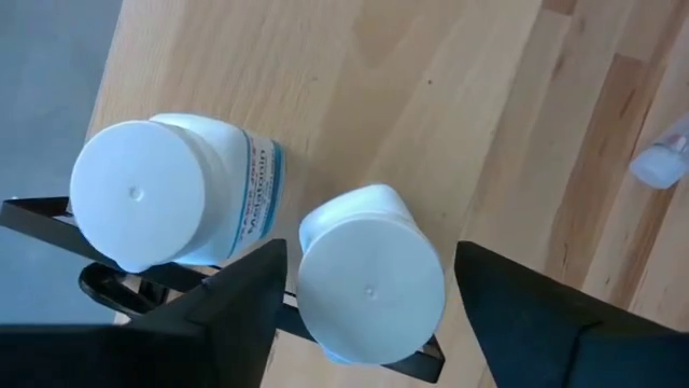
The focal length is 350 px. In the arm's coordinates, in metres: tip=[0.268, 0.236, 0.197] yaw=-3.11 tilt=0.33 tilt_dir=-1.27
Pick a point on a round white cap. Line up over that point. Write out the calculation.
Round white cap: pixel (369, 286)
Spot straight below the gripper: (378, 257)
Gap right in the image: about -0.002 m
Gap up in the image: about -0.002 m
Image right, in the arm's axes = (cos(yaw), sin(yaw)) = (cos(-3.11), sin(-3.11)) = (-1.000, -0.032)
Image up, in the arm's axes = (-sin(yaw), cos(yaw)) = (0.032, -1.000)
Move = gap right * image right + gap up * image up = -0.002 * (-1.000, -0.032) + (-0.002) * (0.032, -1.000) = (0.002, 0.002) m
New position = tip + move = (0.268, 0.236) + (0.002, 0.002) = (0.270, 0.238) m
Distance to move = sqrt(0.002^2 + 0.002^2) = 0.003 m
Lined up to begin with (within 0.02 m)? 0.003 < 0.02, so yes
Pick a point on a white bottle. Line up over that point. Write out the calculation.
White bottle: pixel (176, 184)
Spot straight below the gripper: (378, 257)
Gap right in the image: about -0.053 m
Gap up in the image: about 0.024 m
Image right, in the arm's axes = (cos(yaw), sin(yaw)) = (cos(-3.11), sin(-3.11)) = (-1.000, -0.032)
Image up, in the arm's axes = (-sin(yaw), cos(yaw)) = (0.032, -1.000)
Move = gap right * image right + gap up * image up = -0.053 * (-1.000, -0.032) + 0.024 * (0.032, -1.000) = (0.054, -0.022) m
New position = tip + move = (0.268, 0.236) + (0.054, -0.022) = (0.322, 0.214) m
Distance to move = sqrt(0.054^2 + (-0.022)^2) = 0.058 m
Lined up to begin with (within 0.02 m)? 0.058 >= 0.02, so no
